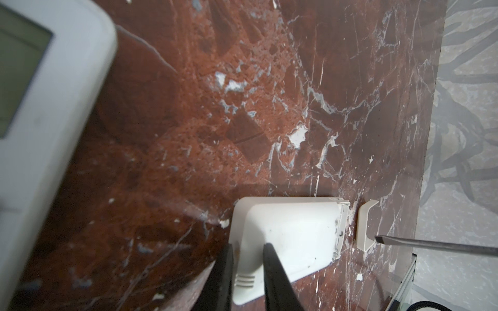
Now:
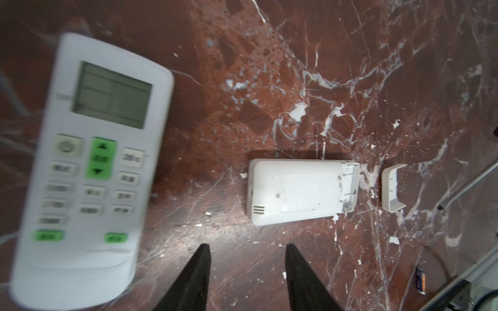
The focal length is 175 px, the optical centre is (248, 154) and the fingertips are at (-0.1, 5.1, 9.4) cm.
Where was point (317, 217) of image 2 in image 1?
[309, 273]
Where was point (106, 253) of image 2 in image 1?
out of view
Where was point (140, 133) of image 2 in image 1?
out of view
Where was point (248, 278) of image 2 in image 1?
out of view
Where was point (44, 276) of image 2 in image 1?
out of view
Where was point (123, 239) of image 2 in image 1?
out of view
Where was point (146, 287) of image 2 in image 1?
out of view
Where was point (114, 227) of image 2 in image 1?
out of view
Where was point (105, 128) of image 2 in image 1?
out of view
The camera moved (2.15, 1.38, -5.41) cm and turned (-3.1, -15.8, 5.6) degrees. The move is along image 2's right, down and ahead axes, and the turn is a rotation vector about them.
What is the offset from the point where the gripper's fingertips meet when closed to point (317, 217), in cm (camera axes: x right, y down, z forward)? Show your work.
In image 1: (309, 273)
Lens distortion: small
Corrected for the turn = (309, 273) rotated by (3.1, 15.8, -5.6) degrees = (380, 267)
Disparity in x = 380 - 317 = 63 px
Pixels from centre = 380 - 248 = 132 px
Depth = (focal length * move right - pixels from centre * move ahead) / disparity = (175 * 2.15 - 132 * (-5.41)) / 63 = (376.25 - (-714.12)) / 63 = 1090.37 / 63 = 17.3 cm
Right of the camera ≈ 6.8 cm
Down from the camera ≈ 5.8 cm
Offset = (right, down, depth) - fingertips = (6.8, 5.8, 17.3) - (-0.1, 5.1, 9.4) = (6.9, 0.7, 7.9) cm
If I closed now, would that point be between the fingertips? no
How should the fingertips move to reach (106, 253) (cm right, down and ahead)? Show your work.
In image 1: out of view, so can't triangulate
Depth ≈ 10.8 cm
Right of the camera ≈ -8.8 cm
Down from the camera ≈ 5.7 cm
Offset = (right, down, depth) - fingertips = (-8.8, 5.7, 10.8) - (-0.1, 5.1, 9.4) = (-8.7, 0.6, 1.4) cm
If I closed now, would that point be between the fingertips? no
